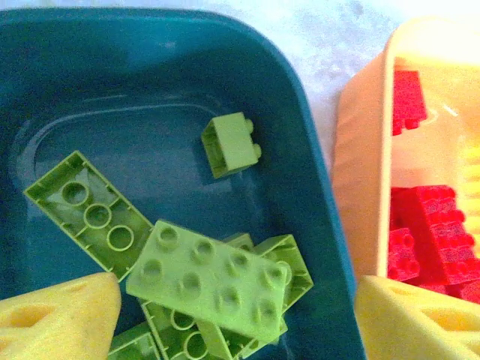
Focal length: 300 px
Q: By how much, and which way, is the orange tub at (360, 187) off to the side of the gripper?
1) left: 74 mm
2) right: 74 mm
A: 2)
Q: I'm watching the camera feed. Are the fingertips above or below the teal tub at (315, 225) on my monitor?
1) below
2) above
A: 1)
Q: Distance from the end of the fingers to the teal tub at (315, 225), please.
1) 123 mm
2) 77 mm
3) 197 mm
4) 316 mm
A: 2)
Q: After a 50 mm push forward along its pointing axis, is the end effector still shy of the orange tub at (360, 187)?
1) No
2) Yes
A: 2)
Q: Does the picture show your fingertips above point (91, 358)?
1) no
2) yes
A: 2)
